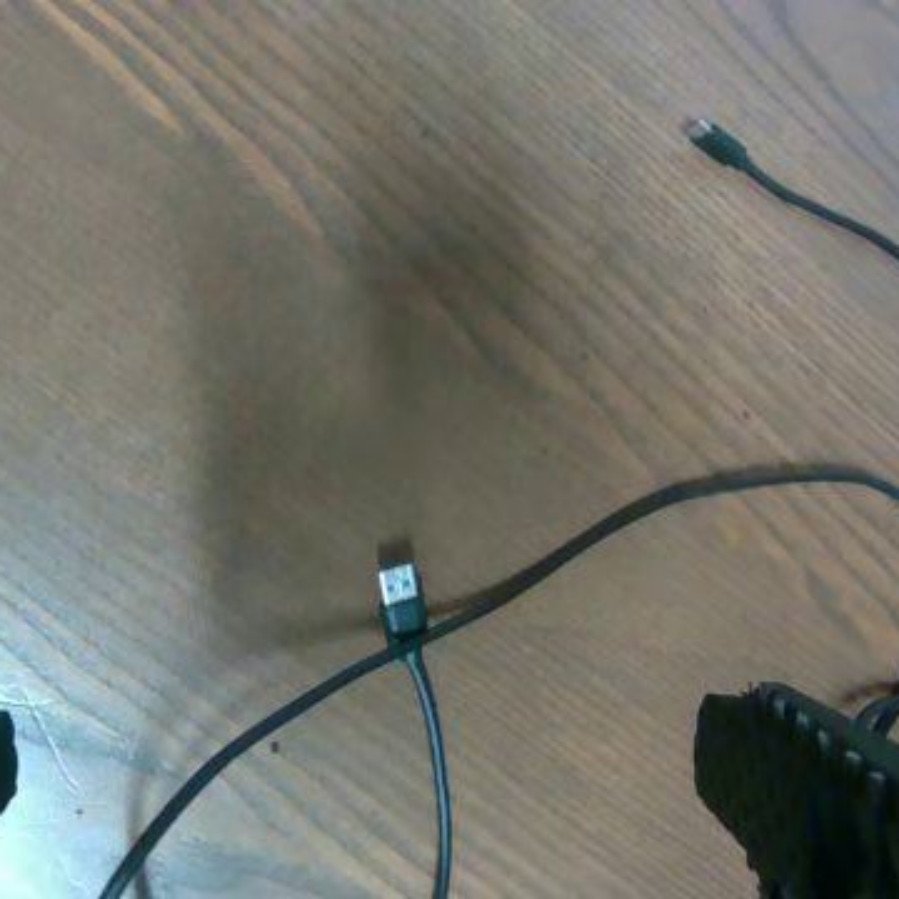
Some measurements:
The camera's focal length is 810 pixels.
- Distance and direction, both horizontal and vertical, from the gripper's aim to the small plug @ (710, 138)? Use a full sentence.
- In the wrist camera view, aligning the jaws with the small plug @ (710, 138) takes a move of 155 mm to the right and 40 mm up.
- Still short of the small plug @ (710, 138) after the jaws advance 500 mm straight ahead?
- no
